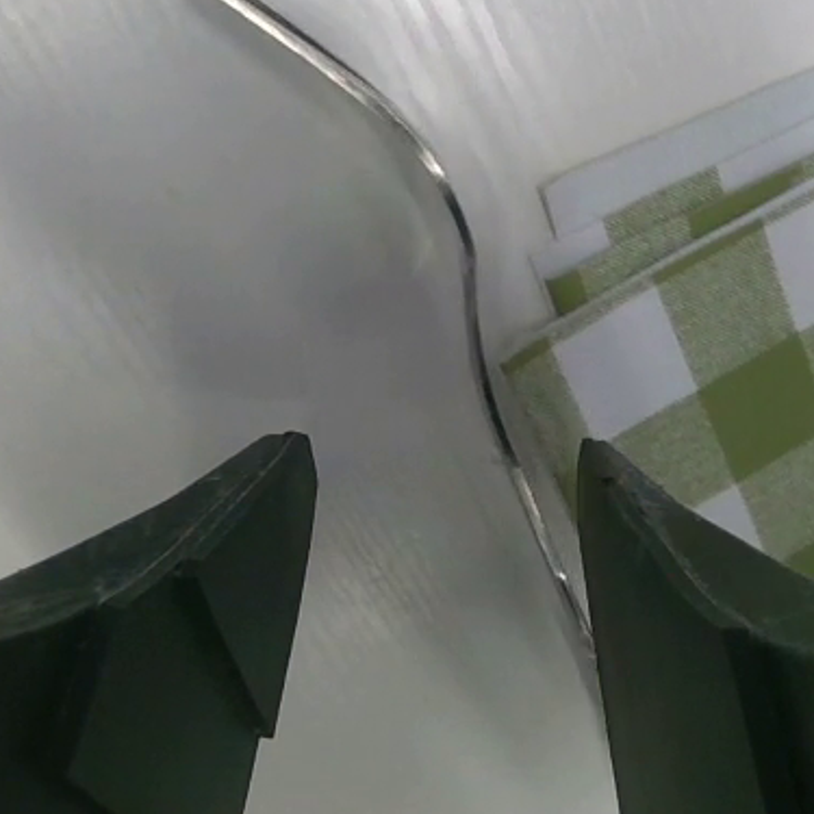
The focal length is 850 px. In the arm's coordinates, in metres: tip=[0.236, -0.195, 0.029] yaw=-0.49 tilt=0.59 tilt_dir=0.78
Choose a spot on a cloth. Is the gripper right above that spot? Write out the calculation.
Cloth: at (806, 326)
Going straight down, the gripper lands at: (426, 406)
Error right in the picture ≈ 0.078 m
Error up in the picture ≈ 0.013 m
Picture right, in the arm's axes = (cos(yaw), sin(yaw)) = (cos(-0.49), sin(-0.49)) = (0.882, -0.471)
Picture up, in the arm's axes = (-sin(yaw), cos(yaw)) = (0.471, 0.882)
Move = error right * picture right + error up * picture up = 0.078 * (0.882, -0.471) + 0.013 * (0.471, 0.882) = (0.075, -0.025) m
Target = tip + move = (0.236, -0.195) + (0.075, -0.025) = (0.311, -0.220) m
Distance to move = sqrt(0.075^2 + (-0.025)^2) = 0.079 m
Lined up (within 0.02 m)? 0.079 >= 0.02, so no
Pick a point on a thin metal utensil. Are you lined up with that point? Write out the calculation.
Thin metal utensil: at (469, 285)
Going straight down, the gripper lands at: (426, 406)
Error right in the picture ≈ 0.008 m
Error up in the picture ≈ 0.025 m
Picture right, in the arm's axes = (cos(yaw), sin(yaw)) = (cos(-0.49), sin(-0.49)) = (0.882, -0.471)
Picture up, in the arm's axes = (-sin(yaw), cos(yaw)) = (0.471, 0.882)
Move = error right * picture right + error up * picture up = 0.008 * (0.882, -0.471) + 0.025 * (0.471, 0.882) = (0.019, 0.018) m
Target = tip + move = (0.236, -0.195) + (0.019, 0.018) = (0.255, -0.177) m
Distance to move = sqrt(0.019^2 + 0.018^2) = 0.026 m
Lined up (within 0.02 m)? 0.026 >= 0.02, so no
